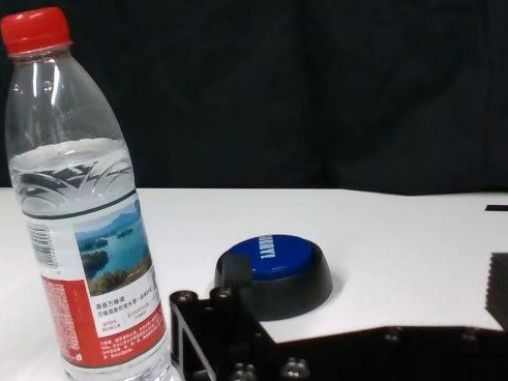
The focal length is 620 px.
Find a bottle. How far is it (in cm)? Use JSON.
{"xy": [67, 152], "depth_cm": 31.1}
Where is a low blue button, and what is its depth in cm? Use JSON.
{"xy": [278, 256], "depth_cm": 44.3}
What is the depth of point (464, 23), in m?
0.55
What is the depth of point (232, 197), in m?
0.70
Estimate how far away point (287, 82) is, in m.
0.66
